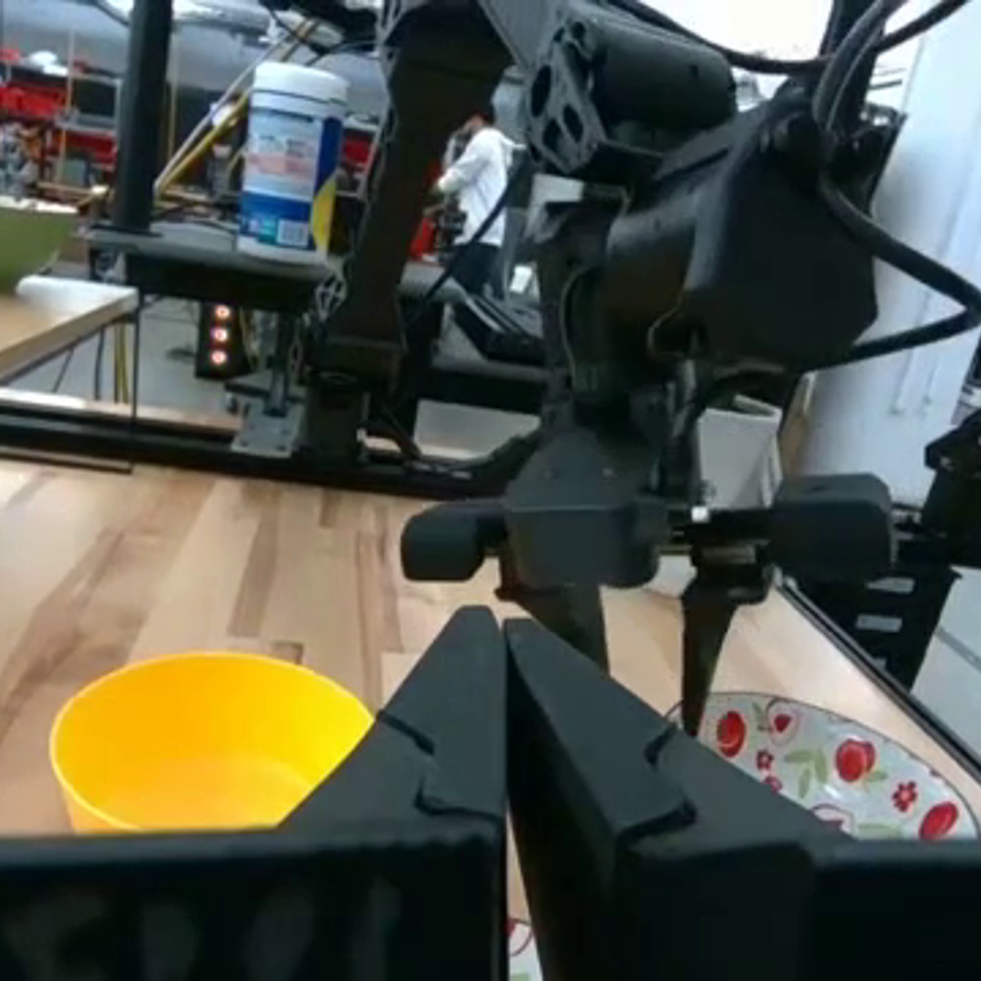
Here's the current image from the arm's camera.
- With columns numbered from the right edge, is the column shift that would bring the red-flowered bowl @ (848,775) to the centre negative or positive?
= positive
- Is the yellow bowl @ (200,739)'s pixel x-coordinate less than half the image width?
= yes
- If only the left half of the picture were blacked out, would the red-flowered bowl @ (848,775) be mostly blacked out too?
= no
